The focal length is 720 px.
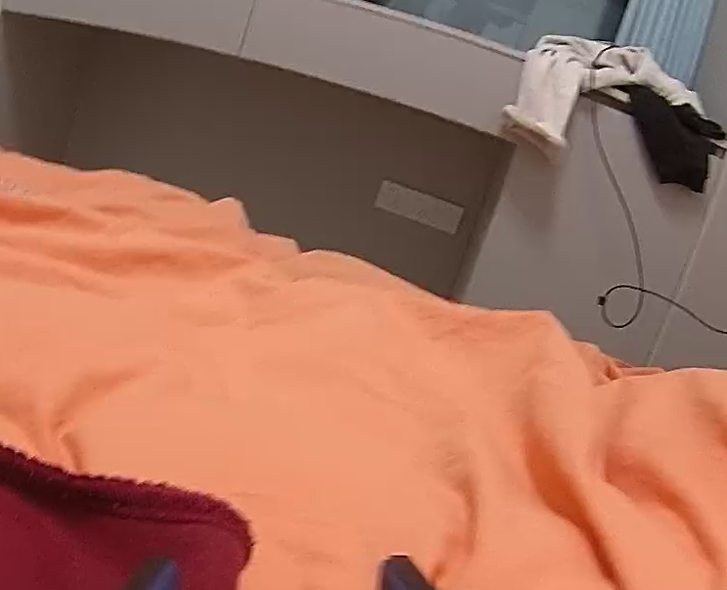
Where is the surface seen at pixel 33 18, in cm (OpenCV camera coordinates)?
(-93.6, -85.1, 186.9)

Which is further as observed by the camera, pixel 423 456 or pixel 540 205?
pixel 540 205

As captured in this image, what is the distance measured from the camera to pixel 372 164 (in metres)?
2.239

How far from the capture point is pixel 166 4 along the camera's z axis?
5.545 ft

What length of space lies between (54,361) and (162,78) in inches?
83.76

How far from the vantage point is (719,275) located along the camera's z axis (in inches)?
64.77

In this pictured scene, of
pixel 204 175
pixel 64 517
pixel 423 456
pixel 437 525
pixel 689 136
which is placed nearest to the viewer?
pixel 64 517

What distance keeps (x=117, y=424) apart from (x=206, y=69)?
83.91 inches

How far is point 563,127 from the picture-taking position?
155.4 centimetres

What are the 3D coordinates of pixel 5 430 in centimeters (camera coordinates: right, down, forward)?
(-13.7, 4.9, 24.9)

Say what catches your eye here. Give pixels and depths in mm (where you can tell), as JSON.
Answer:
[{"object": "cable", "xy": [631, 226]}, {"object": "orange bedspread", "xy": [564, 451], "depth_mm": 312}]

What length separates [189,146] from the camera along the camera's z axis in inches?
89.76

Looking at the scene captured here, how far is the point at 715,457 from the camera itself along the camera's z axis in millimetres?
376

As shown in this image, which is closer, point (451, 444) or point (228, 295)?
point (451, 444)

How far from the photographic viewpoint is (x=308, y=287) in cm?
52.8

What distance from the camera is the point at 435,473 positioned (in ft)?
1.012

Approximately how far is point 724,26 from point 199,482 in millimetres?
2064

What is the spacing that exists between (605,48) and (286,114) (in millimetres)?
998
